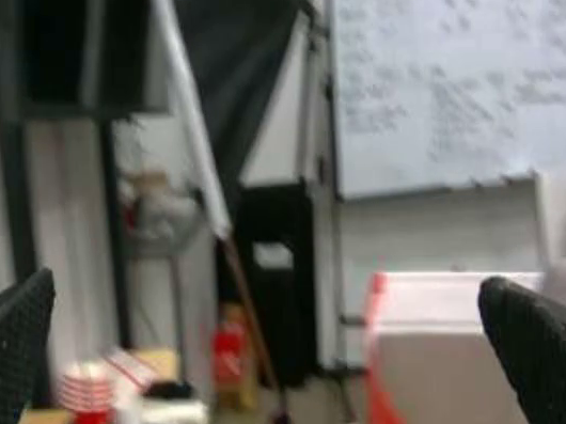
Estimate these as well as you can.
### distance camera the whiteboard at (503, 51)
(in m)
roughly 2.223 m

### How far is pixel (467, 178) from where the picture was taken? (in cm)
roughly 230.1 cm

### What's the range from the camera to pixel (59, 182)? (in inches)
roughly 43.8 in

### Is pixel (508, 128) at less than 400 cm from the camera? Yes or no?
yes

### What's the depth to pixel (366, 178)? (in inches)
roughly 92.9 in

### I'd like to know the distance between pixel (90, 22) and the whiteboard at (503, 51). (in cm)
roughly 177.8 cm

